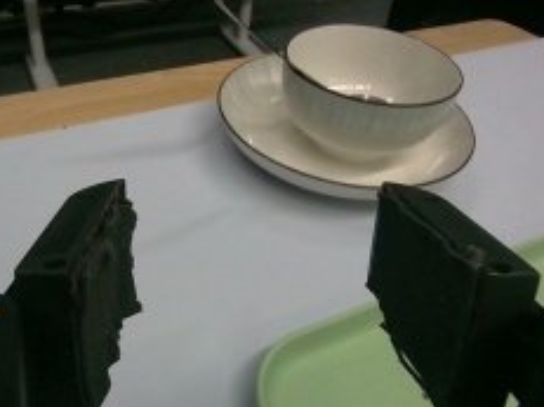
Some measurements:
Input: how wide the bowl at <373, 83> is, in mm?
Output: 103
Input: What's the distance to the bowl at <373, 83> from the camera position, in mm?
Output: 380
